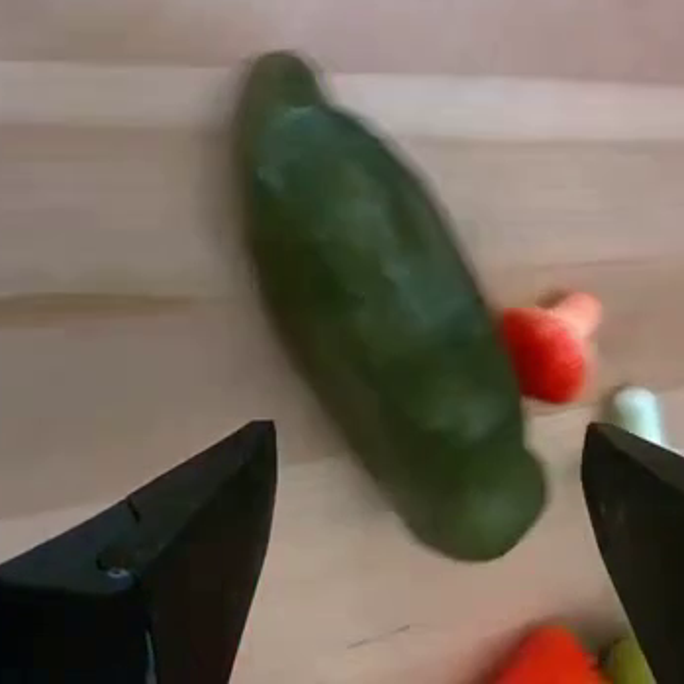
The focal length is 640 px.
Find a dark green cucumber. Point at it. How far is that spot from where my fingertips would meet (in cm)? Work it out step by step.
Where the fingertips would meet: pixel (411, 448), depth ≈ 11.0 cm
Dark green cucumber: pixel (387, 312), depth ≈ 12.0 cm
Forward = object depth - fingertip depth = 12.0 - 11.0 = 1.0 cm
Right of the fingertips ≈ -0.4 cm
Down from the fingertips ≈ -2.4 cm
Total distance = √(forward² + right² + down²) = √(1.0² + (-0.4)² + (-2.4)²) = 2.6 cm
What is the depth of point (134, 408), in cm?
13.4
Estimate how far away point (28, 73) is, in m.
0.102
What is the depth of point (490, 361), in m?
0.132
